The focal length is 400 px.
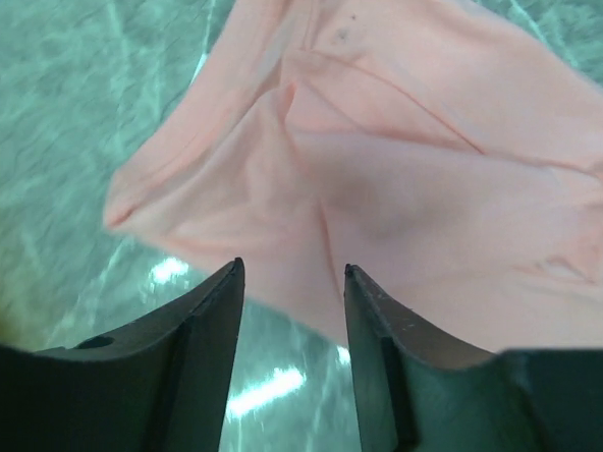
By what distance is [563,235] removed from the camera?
229 mm

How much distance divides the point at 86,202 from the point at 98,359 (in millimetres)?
214

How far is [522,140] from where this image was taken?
237 millimetres

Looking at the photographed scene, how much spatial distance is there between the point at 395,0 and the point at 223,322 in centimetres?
21.3

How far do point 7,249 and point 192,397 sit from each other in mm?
218

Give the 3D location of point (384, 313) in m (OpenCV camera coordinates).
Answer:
(0.020, 0.021, 0.095)

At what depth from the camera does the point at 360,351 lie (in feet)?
0.34

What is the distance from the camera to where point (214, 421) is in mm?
107

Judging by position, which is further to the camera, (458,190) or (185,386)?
(458,190)

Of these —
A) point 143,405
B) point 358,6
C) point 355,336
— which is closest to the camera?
point 143,405

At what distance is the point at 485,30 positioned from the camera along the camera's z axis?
0.23m

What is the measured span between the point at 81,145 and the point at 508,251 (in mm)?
263

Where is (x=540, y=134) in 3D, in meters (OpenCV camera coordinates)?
(0.145, -0.055, 0.237)

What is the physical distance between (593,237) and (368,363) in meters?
0.21

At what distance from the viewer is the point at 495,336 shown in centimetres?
24.2

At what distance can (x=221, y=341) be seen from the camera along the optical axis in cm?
11.2

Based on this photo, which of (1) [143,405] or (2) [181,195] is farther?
(2) [181,195]

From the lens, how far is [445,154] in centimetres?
23.7

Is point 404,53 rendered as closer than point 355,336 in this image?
No

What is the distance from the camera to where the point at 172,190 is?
238mm

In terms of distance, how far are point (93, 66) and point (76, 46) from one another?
0.01 meters

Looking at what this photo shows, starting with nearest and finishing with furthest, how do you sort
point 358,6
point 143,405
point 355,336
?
point 143,405 < point 355,336 < point 358,6

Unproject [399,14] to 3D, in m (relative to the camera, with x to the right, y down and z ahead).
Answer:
(0.058, -0.125, 0.232)
